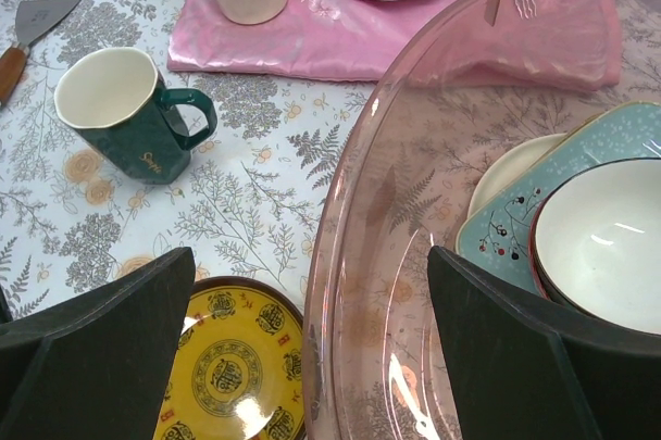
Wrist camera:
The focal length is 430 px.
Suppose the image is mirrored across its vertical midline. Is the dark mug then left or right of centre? Right.
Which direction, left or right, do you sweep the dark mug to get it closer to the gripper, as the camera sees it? Right.
